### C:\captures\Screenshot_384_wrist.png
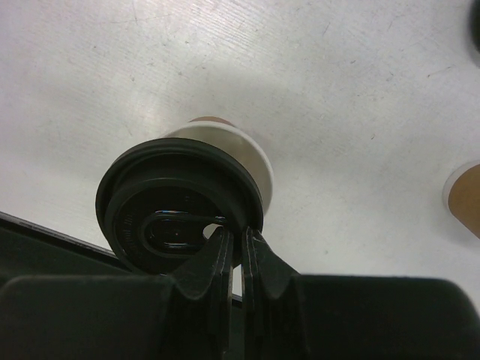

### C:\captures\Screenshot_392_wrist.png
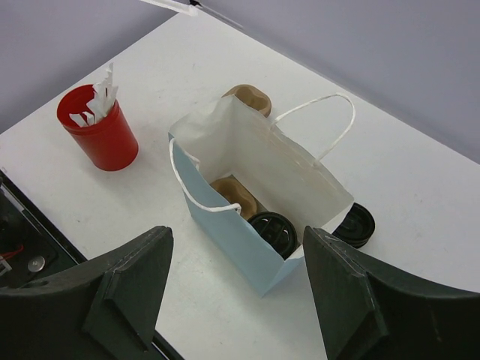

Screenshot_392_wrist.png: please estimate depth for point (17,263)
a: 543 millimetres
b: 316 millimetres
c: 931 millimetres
a
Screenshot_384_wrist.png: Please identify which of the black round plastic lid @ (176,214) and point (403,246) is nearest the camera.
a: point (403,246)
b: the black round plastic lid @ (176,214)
b
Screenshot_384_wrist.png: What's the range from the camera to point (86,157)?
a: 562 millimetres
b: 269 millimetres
b
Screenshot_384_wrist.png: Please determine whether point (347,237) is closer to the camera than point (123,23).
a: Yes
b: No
b
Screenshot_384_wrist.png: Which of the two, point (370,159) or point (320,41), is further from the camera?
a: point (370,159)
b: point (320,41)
a
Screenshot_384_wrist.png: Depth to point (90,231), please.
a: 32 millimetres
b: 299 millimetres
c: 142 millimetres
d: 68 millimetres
b
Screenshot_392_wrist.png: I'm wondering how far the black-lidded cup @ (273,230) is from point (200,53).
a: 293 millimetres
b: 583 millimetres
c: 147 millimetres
b
